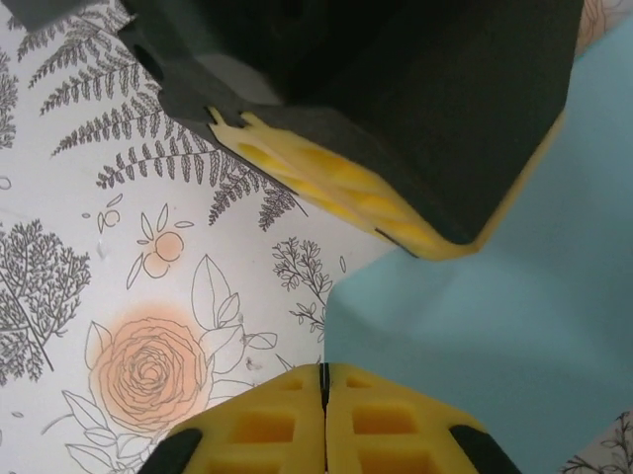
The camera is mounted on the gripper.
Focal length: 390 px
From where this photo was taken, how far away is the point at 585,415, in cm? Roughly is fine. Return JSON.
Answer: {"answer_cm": 12}
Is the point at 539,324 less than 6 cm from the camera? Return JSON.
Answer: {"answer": false}
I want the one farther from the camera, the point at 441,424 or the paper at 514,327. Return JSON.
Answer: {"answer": "paper at 514,327"}
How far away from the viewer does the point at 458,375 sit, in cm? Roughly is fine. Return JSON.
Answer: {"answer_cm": 12}
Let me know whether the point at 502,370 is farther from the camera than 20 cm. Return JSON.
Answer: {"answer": false}
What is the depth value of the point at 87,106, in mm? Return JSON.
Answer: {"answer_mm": 148}
